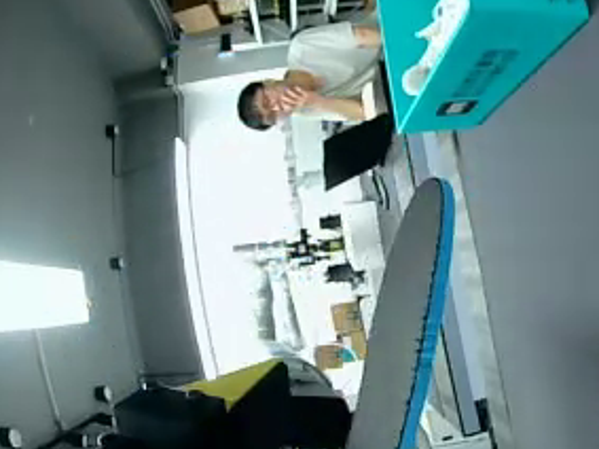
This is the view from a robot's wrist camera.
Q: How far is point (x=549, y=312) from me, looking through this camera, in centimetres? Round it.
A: 54
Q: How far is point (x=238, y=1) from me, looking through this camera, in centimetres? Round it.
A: 432
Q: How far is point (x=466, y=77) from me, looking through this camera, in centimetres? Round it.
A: 49
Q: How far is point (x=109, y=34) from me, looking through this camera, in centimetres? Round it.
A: 423
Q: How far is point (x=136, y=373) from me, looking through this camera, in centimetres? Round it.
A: 470
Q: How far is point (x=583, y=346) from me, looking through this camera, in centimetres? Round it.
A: 46
